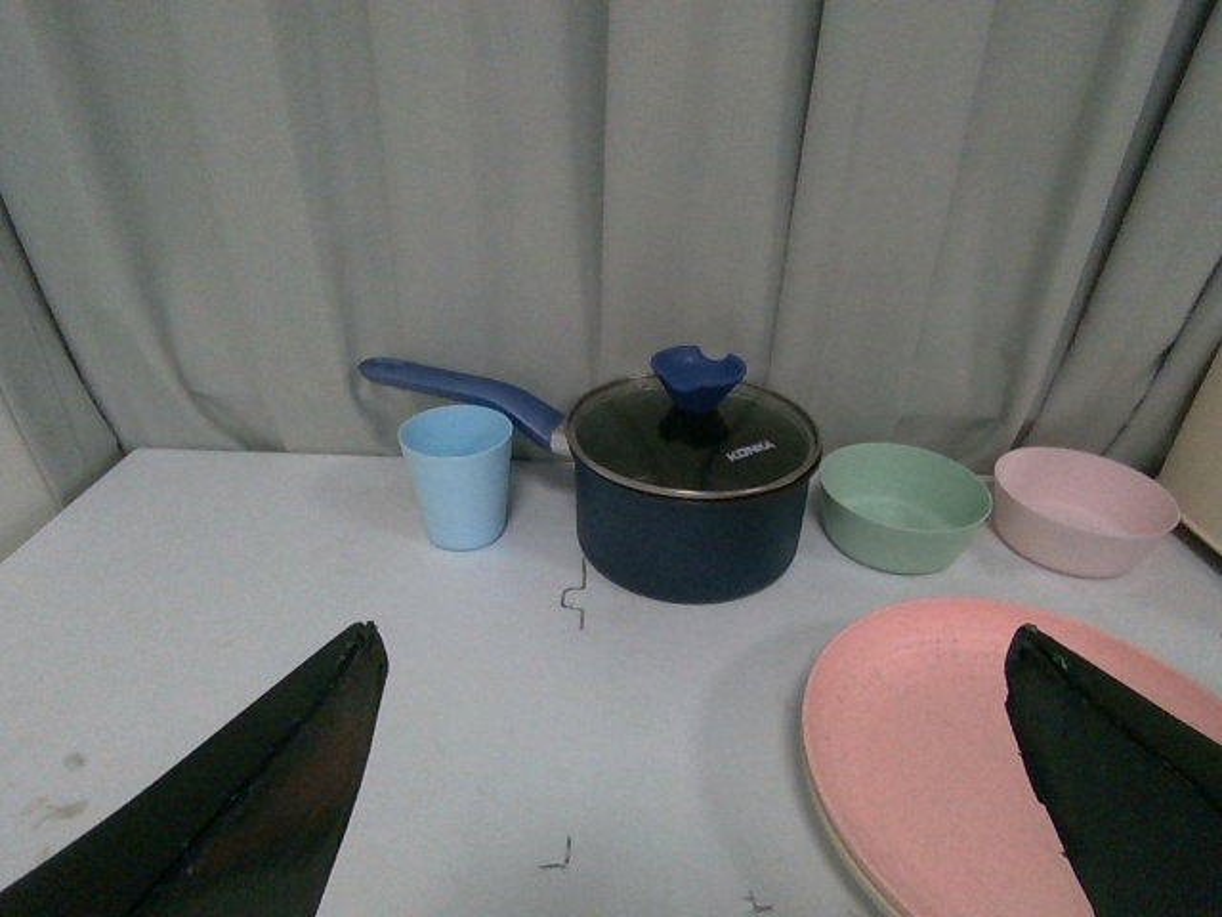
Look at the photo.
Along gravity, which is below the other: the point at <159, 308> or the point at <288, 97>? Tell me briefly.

It's the point at <159, 308>.

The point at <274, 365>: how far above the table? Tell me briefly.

Its height is 0.101 m.

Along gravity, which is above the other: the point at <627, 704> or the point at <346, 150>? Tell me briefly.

The point at <346, 150> is higher.

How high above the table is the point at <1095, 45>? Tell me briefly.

It's 0.325 m up.

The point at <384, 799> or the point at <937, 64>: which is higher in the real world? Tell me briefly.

The point at <937, 64> is higher.

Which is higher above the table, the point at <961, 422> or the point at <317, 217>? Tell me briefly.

The point at <317, 217> is higher.

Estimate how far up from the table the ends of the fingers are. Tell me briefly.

The tips are 0.257 m up.

